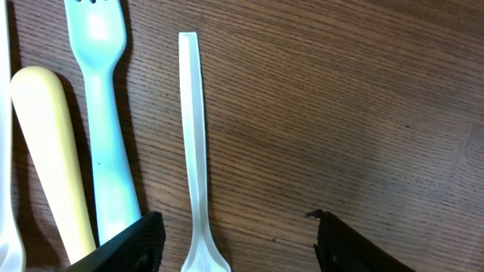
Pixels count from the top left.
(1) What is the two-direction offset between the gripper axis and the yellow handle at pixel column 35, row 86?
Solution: left: 9.4 cm, up: 4.4 cm
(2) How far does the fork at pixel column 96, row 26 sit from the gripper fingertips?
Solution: 11.0 cm
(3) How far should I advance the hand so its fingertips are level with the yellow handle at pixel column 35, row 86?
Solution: 3.9 cm
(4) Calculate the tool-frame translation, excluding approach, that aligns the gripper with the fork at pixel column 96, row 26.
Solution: left: 6.8 cm, up: 6.8 cm
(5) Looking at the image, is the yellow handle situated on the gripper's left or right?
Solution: left
